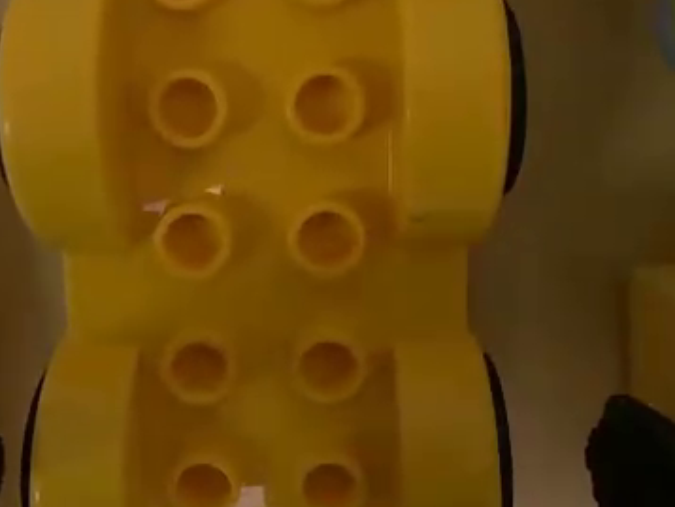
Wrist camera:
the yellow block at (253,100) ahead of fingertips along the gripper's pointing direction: 1.0 cm
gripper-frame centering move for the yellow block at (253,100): left: 0.4 cm and up: 4.2 cm
